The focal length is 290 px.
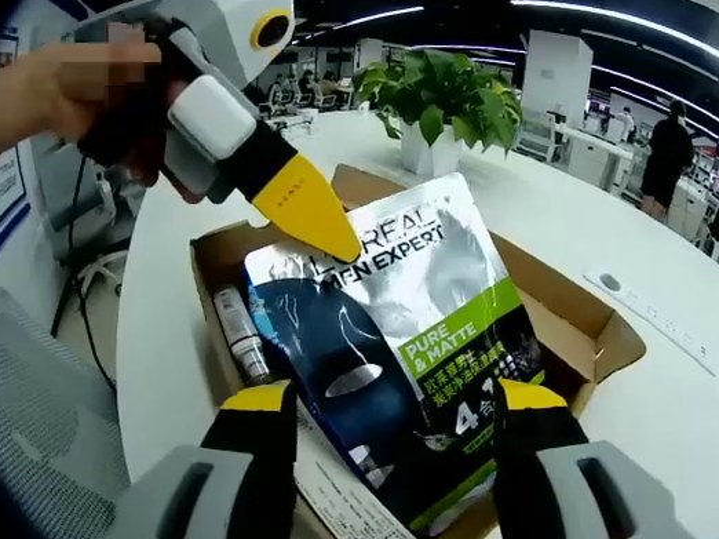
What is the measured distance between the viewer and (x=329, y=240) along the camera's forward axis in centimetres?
11.1

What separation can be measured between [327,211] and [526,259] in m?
0.268

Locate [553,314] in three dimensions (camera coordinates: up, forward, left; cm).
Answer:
(-5.1, 25.5, -20.3)

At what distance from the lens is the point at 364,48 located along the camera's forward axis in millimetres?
5051

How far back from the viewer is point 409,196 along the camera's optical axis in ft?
0.449

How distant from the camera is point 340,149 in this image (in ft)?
2.643

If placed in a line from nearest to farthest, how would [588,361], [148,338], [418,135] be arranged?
[588,361], [148,338], [418,135]

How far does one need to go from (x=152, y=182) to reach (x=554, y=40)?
6053 mm

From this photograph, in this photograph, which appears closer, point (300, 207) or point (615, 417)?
point (300, 207)

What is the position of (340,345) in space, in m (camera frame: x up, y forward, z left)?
(-0.031, 0.117, 0.008)

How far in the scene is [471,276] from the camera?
136 millimetres

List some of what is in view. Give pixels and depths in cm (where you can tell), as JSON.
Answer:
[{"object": "box", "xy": [597, 332], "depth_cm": 21.8}, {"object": "potted plant", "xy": [431, 84], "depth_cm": 46.1}, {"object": "grey chair", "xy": [19, 415]}, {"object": "small tube", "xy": [240, 332], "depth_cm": 22.8}, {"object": "white label sheet", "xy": [342, 498], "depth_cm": 10.4}]

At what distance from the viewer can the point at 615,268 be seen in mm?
341

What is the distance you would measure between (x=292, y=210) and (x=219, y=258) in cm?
19.5

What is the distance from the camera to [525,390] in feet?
0.270

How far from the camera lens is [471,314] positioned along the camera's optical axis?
13.2cm

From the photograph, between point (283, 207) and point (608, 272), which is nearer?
point (283, 207)

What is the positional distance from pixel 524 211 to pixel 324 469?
54.9cm
